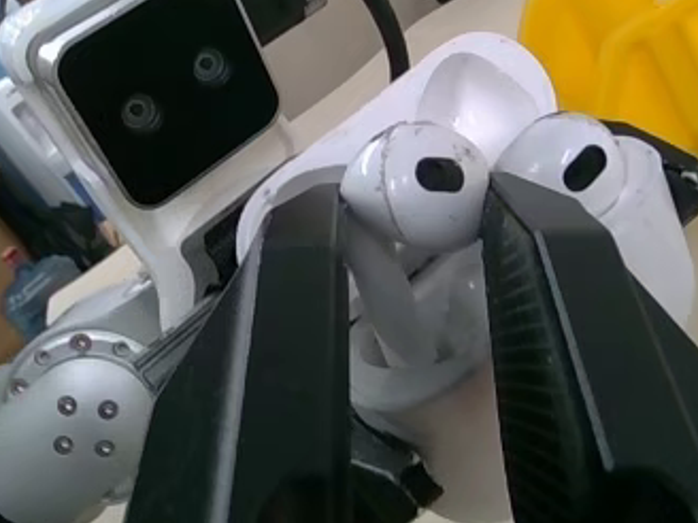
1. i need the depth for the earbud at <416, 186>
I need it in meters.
Around 0.096 meters
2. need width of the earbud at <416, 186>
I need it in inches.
Around 0.6 inches
